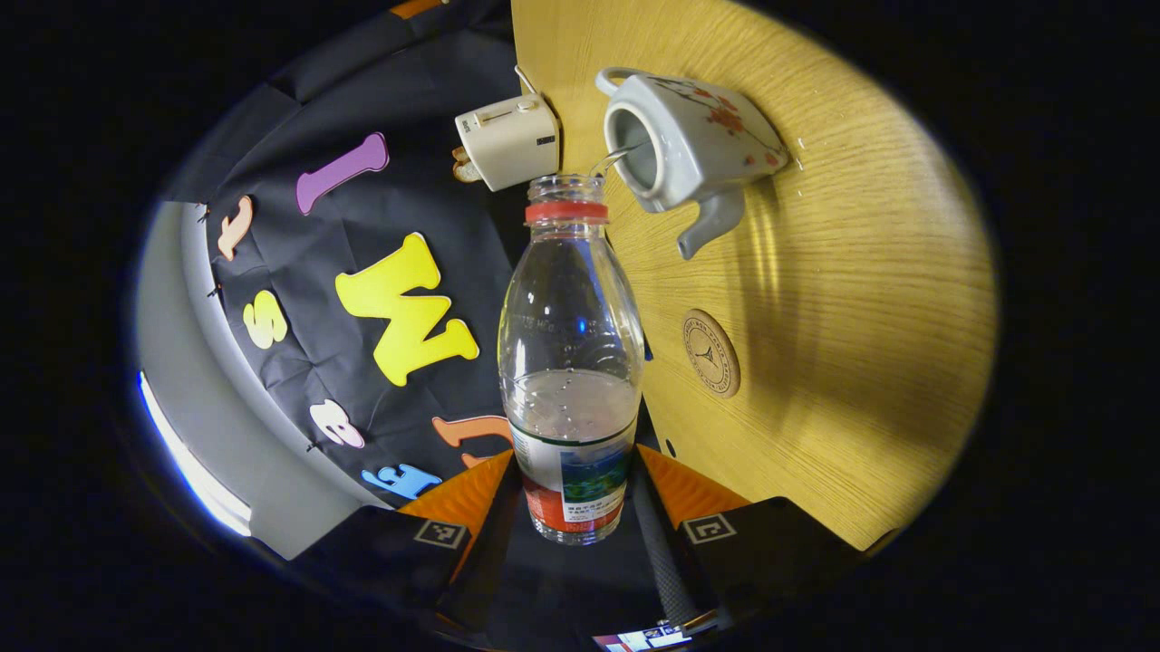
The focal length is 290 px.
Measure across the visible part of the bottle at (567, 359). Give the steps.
Actual size ~ 5.1 cm
Opposite edges: (498, 359), (642, 359)
Apparent size = 642 - 498 = 144 px
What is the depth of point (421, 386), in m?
0.674
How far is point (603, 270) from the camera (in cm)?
9.4
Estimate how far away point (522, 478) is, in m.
0.120
